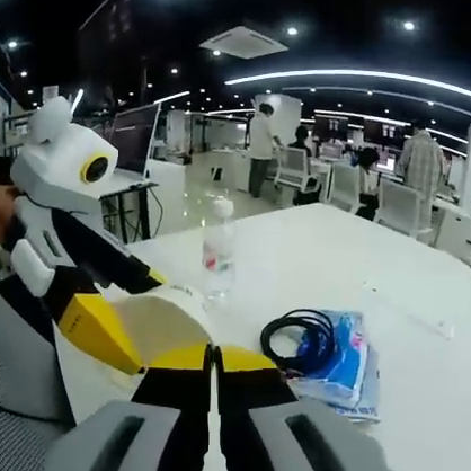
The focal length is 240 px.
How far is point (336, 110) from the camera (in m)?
4.70
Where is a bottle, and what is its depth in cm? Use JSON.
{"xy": [220, 272], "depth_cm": 39.4}
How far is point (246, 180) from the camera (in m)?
4.33
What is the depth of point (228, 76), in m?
4.59
